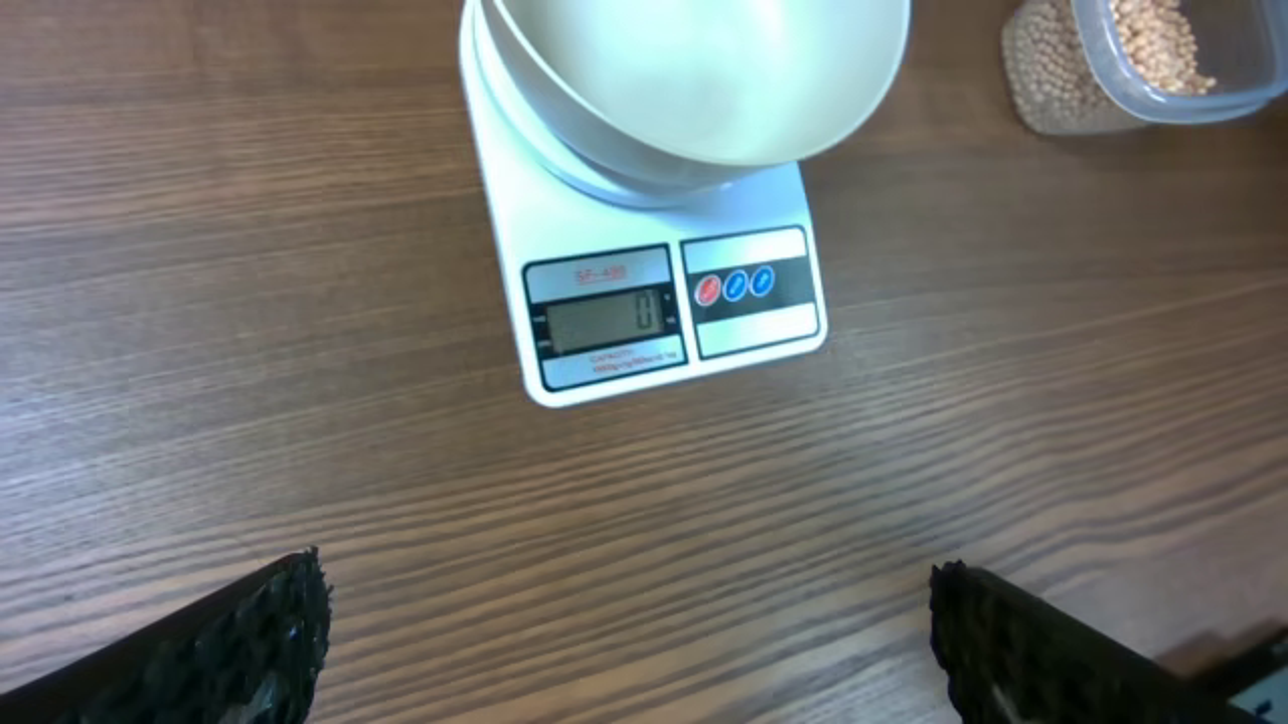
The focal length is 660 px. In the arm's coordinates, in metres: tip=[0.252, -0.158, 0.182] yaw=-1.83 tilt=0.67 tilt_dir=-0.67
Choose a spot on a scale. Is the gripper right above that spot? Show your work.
Scale: at (665, 284)
Where the gripper would land: (506, 506)
Gap right in the picture ≈ 0.064 m
Gap up in the picture ≈ 0.099 m
Picture right, in the arm's axes = (cos(yaw), sin(yaw)) = (cos(-1.83), sin(-1.83)) = (-0.256, -0.967)
Picture up, in the arm's axes = (-sin(yaw), cos(yaw)) = (0.967, -0.256)
Move = gap right × picture right + gap up × picture up = 0.064 × (-0.256, -0.967) + 0.099 × (0.967, -0.256) = (0.079, -0.087) m
New position = tip + move = (0.252, -0.158) + (0.079, -0.087) = (0.331, -0.245) m
Length of the move = √(0.079² + (-0.087)²) = 0.118 m
Lined up (within 0.02 m)? 0.118 ≥ 0.02, so no
